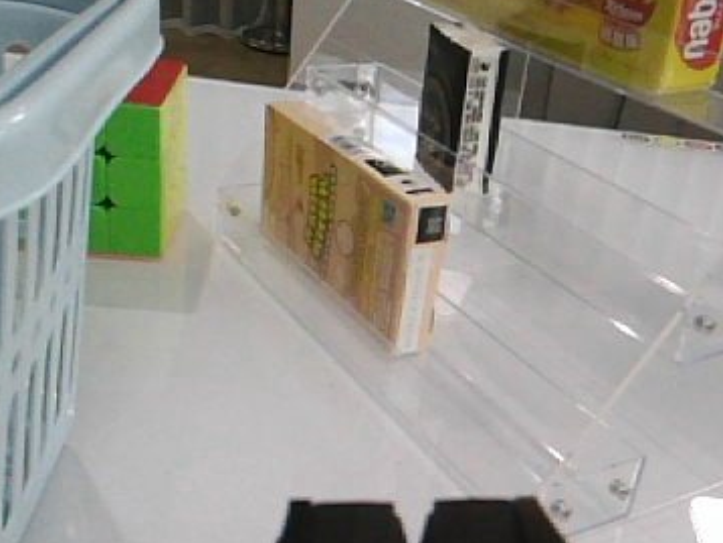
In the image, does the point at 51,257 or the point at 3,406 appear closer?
the point at 3,406

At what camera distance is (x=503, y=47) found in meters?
0.479

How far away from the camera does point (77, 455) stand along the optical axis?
0.405 metres

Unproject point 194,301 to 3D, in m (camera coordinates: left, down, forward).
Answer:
(0.088, 0.016, 0.531)

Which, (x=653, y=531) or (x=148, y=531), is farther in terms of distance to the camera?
(x=653, y=531)

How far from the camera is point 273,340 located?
505 millimetres

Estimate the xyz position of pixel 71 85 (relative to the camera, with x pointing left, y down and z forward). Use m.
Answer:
(0.068, -0.043, 0.238)

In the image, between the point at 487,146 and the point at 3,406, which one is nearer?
the point at 3,406

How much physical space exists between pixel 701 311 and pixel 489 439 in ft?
0.399

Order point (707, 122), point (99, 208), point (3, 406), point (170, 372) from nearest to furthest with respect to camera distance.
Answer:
1. point (3, 406)
2. point (707, 122)
3. point (170, 372)
4. point (99, 208)

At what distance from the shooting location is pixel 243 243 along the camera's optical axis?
1.955ft

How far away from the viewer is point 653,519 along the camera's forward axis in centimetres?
40.5

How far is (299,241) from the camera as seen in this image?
556mm

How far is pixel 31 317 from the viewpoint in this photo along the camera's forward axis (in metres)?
0.305

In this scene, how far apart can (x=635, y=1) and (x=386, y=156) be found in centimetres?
13.9

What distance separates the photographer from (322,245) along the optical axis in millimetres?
533

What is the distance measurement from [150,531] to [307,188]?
0.227m

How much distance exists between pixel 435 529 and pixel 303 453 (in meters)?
0.321

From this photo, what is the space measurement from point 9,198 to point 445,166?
1.041 ft

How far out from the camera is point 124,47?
0.938 feet

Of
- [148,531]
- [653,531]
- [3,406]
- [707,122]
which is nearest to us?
[3,406]

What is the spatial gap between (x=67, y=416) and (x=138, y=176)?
18.6 centimetres

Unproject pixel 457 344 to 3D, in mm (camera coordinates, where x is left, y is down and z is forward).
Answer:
(-50, 38, 516)
